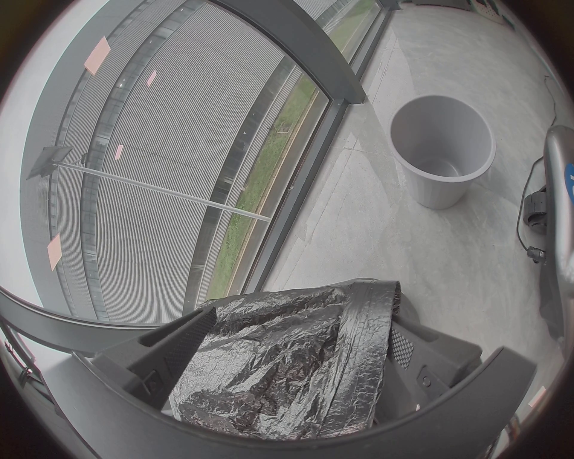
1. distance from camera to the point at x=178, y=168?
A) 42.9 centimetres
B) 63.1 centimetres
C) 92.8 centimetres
A
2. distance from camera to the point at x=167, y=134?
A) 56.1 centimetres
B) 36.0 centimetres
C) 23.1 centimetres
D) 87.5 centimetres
B
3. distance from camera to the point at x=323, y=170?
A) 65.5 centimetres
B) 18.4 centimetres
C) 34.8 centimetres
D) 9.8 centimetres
A
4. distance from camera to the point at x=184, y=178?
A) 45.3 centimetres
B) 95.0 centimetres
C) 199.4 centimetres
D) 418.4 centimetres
A
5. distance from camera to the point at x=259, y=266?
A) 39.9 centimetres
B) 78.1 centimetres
B
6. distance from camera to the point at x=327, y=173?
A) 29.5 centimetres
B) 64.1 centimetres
B
